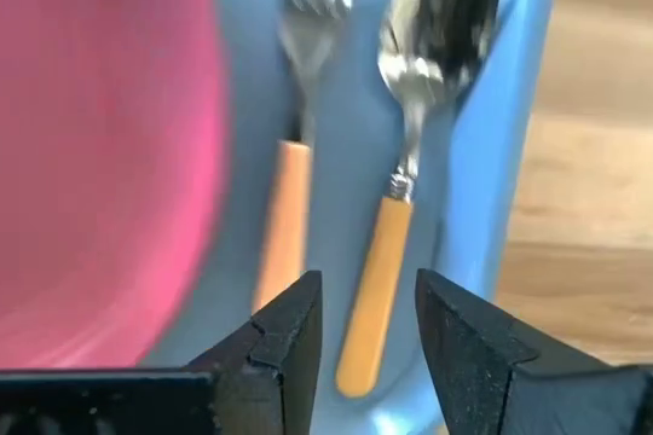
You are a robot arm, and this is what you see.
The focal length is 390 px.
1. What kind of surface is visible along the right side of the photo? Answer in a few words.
A light wooden surface
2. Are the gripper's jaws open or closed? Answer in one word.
Open
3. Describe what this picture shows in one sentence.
A robot gripper is above a blue tray holding a fork and a spoon with orange handles, with a large pink object on the left.
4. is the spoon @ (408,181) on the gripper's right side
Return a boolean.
true
